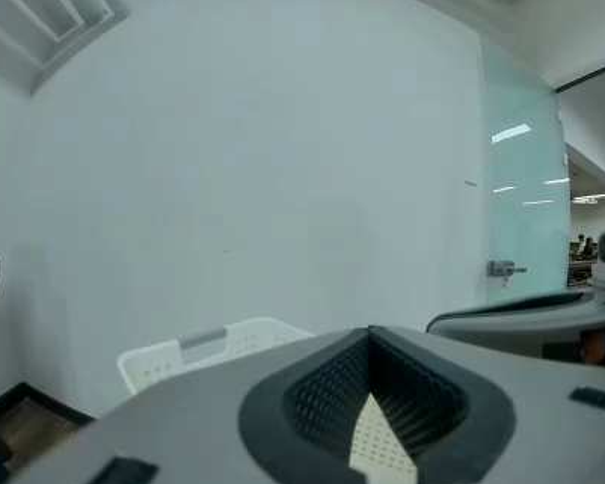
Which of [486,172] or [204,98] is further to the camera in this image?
[486,172]

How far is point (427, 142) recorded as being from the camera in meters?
0.872

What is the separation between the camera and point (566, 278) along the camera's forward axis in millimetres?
904

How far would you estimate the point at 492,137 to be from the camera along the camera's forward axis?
2.761 ft

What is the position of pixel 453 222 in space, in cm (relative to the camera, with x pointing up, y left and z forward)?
(8.0, -69.2, 90.3)

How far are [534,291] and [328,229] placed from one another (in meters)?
1.260

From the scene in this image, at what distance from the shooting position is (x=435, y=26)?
0.833 metres

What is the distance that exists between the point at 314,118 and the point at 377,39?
57.8cm

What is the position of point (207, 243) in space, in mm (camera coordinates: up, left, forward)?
(-9, 342, 839)

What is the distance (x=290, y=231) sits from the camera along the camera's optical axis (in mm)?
857

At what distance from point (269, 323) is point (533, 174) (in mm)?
1538

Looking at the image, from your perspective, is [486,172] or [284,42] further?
[486,172]

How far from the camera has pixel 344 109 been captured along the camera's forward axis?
0.840 m

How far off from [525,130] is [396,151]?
3.130 feet

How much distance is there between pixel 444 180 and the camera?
0.887 m

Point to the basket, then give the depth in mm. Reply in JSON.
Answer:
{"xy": [195, 350], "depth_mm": 326}

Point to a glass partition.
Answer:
(527,205)

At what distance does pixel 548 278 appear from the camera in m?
0.886
